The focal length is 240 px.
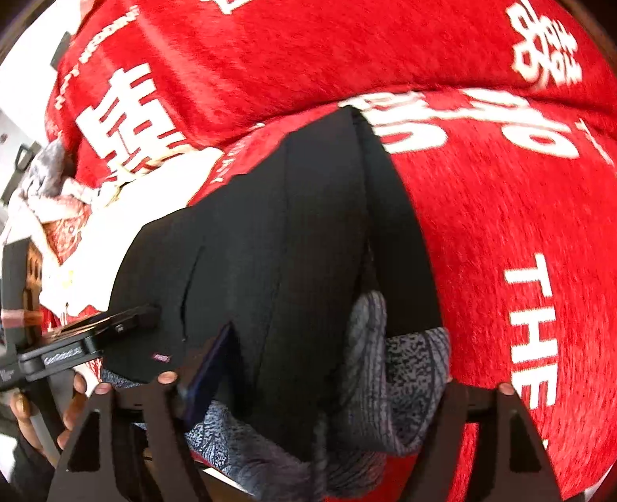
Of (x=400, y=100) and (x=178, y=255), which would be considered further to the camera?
(x=400, y=100)

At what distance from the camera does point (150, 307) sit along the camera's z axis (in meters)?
0.162

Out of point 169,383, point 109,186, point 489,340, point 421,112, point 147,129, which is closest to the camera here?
point 169,383

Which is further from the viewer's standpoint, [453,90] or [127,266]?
[453,90]

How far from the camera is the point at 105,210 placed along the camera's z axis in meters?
0.525

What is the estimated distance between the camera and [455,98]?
0.252 meters

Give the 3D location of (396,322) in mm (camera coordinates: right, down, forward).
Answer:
(37, 30, 95)

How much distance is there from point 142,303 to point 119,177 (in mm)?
557

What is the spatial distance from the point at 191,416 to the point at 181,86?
52.0cm

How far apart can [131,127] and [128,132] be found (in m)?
0.020

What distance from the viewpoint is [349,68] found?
0.283 m

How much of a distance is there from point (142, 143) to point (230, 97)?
27.4cm

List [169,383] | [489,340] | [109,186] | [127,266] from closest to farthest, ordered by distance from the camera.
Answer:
1. [169,383]
2. [489,340]
3. [127,266]
4. [109,186]

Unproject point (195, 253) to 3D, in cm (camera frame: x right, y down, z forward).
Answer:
(-8.5, 0.1, 17.0)

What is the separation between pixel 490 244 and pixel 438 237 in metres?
0.042

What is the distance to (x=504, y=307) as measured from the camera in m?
0.117

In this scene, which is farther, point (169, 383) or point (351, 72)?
point (351, 72)

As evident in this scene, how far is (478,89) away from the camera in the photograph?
0.245 metres

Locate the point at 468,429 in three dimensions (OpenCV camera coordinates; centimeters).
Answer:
(9.8, 10.5, 9.3)

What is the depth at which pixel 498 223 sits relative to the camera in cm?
14.5

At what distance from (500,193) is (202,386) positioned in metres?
0.239

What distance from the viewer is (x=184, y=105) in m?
0.380

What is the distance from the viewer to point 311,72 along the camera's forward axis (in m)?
0.299
